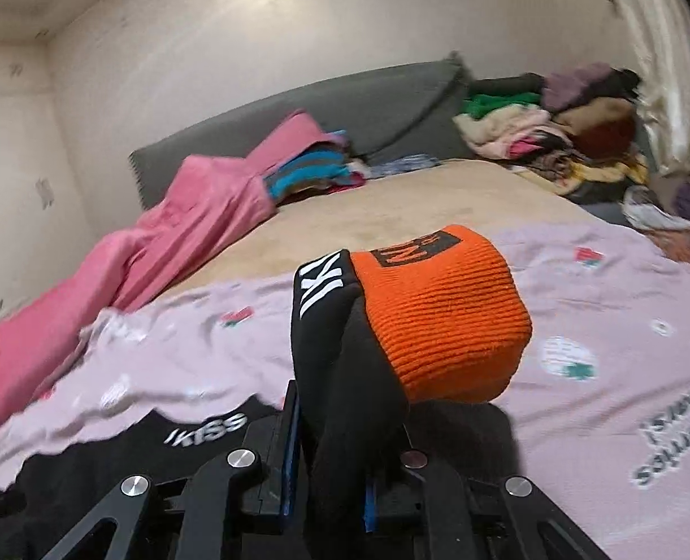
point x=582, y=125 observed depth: 118cm
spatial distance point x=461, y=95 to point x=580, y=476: 199cm
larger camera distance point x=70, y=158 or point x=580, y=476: point x=70, y=158
